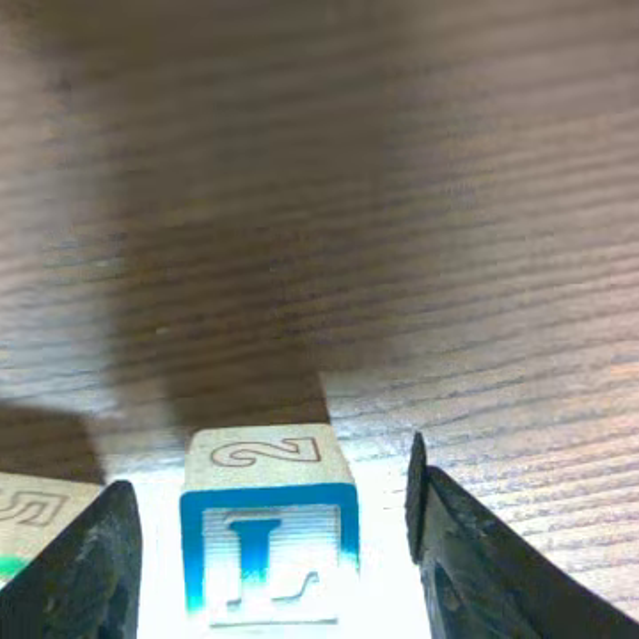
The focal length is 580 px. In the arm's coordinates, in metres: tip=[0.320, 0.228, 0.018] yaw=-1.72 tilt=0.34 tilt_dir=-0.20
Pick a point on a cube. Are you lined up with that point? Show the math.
Cube: pixel (267, 504)
Spot straight below the gripper: (262, 528)
Error right in the image: about 0.001 m
Error up in the image: about 0.004 m
Image right, in the arm's axes = (cos(yaw), sin(yaw)) = (cos(-1.72), sin(-1.72)) = (-0.149, -0.989)
Image up, in the arm's axes = (-sin(yaw), cos(yaw)) = (0.989, -0.149)
Move = error right * image right + error up * image up = 0.001 * (-0.149, -0.989) + 0.004 * (0.989, -0.149) = (0.004, -0.002) m
Target = tip + move = (0.320, 0.228) + (0.004, -0.002) = (0.324, 0.226) m
Length of the move = sqrt(0.004^2 + (-0.002)^2) = 0.004 m
Lined up (within 0.02 m)? 0.004 < 0.02, so yes
